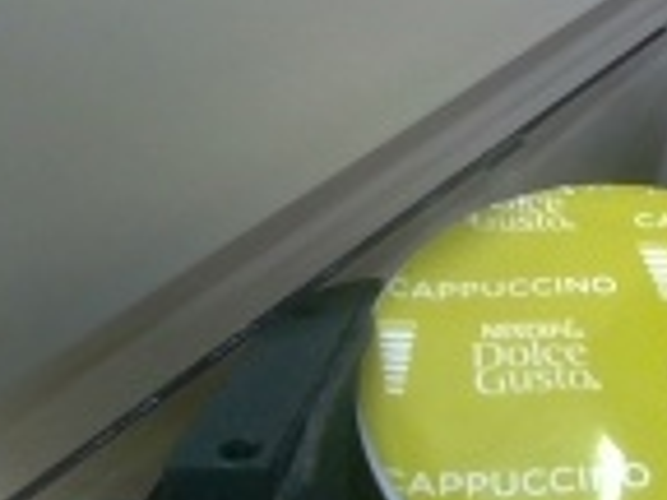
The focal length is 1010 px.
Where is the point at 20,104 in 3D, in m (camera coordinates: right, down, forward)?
(-0.021, -0.010, 0.076)

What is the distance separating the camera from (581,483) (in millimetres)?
69

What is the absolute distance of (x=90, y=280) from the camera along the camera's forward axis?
85 millimetres

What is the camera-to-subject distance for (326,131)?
0.095m

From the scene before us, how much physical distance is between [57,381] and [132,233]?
0.017 meters

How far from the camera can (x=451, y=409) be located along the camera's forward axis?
0.076 m

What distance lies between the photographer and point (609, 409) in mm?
73

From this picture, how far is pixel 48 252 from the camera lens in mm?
82

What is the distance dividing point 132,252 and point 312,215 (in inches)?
0.64

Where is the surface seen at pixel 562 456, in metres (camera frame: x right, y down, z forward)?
(0.017, 0.015, 0.071)

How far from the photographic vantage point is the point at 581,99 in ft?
0.410

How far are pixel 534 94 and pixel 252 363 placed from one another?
0.199 feet

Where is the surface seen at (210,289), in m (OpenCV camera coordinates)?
(-0.010, 0.003, 0.090)

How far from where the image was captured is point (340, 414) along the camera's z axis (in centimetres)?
7.9

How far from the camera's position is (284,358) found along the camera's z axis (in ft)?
0.275
